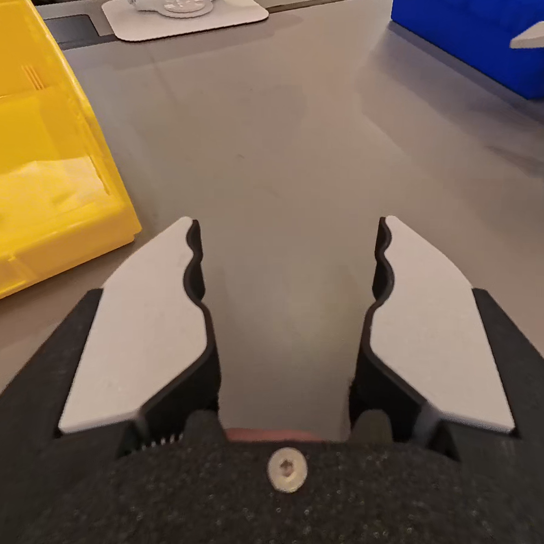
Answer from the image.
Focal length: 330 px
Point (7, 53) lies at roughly 0.322 meters from the camera.
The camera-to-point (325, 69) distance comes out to 0.381 meters.
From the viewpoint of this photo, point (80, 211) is 0.192 meters away.
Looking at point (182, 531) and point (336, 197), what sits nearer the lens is point (182, 531).
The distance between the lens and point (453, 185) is 0.268 meters.
